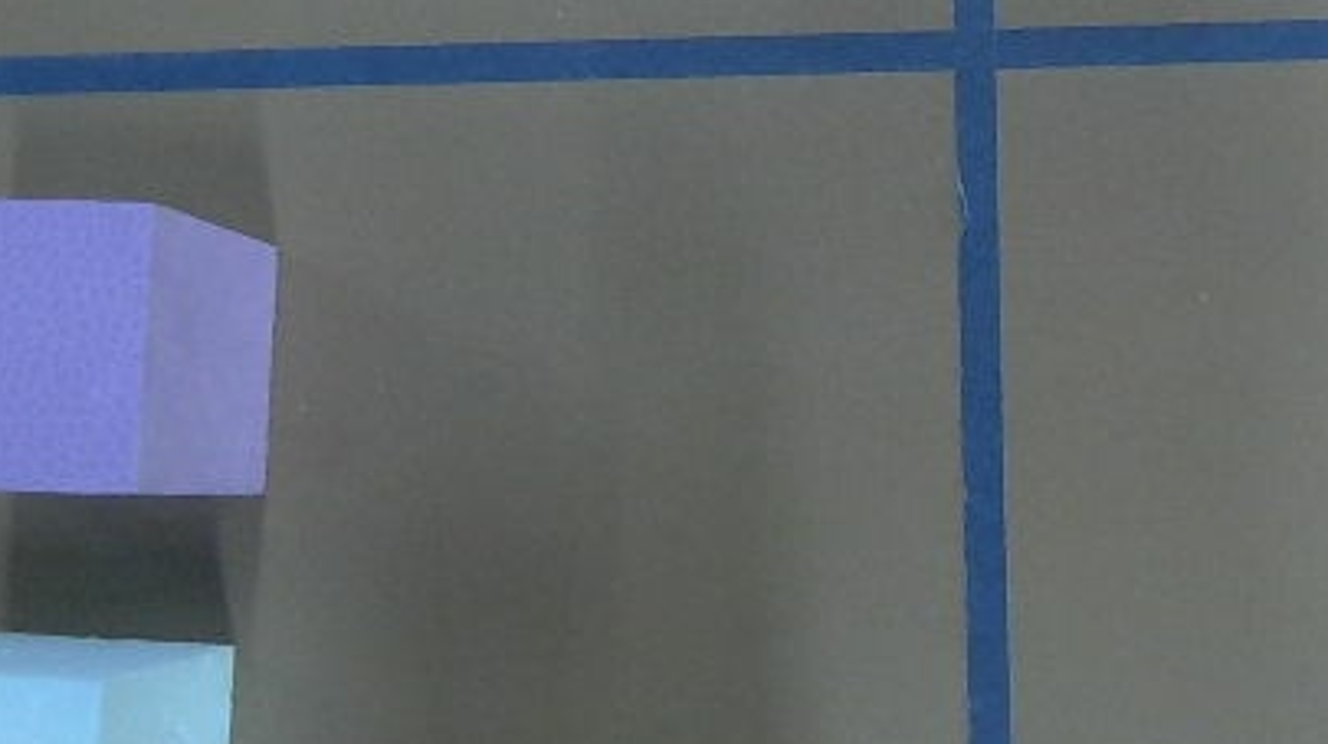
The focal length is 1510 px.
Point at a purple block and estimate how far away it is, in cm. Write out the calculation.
Pixel: (60, 342)
Opposite edges: (60, 489), (70, 201)
Size in the image = √((70 − 60)² + (489 − 201)²) = 288 px
Real size ≈ 6.0 cm
Distance from the camera = focal length × real size ÷ size in the image = 1510 × 6.0 ÷ 288 = 31.5 cm
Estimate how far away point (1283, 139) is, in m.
0.367
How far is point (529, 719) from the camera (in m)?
0.361
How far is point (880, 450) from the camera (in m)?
0.364
